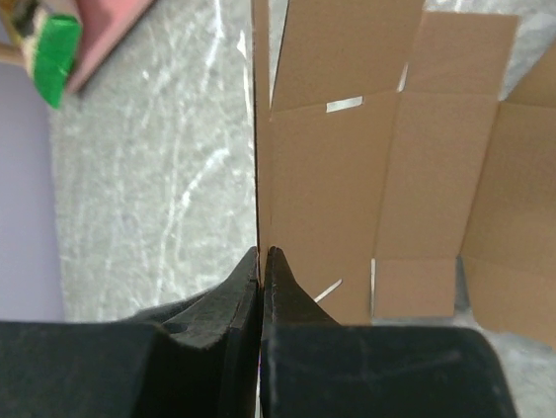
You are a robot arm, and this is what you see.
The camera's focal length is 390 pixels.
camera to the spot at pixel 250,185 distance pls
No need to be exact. 0.41 meters.
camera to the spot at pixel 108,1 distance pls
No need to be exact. 0.51 meters.
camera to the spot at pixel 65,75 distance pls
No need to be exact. 0.56 meters.
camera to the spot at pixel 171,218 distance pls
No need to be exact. 0.50 meters.
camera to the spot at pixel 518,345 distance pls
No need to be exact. 0.26 meters.
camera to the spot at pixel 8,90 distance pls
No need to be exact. 0.71 meters.
